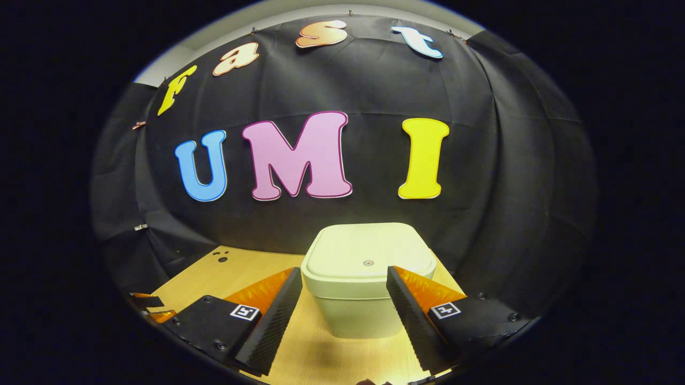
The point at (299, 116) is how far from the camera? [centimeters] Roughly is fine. 47 centimeters, roughly.
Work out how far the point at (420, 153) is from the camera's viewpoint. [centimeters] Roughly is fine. 49 centimeters.
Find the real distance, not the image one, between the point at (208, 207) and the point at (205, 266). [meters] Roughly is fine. Around 0.35 meters, point to point.
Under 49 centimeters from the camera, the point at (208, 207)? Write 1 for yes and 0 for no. 0
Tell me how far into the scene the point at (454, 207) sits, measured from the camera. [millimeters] Looks like 572 millimeters.
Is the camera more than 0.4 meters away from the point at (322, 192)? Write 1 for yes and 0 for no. 1
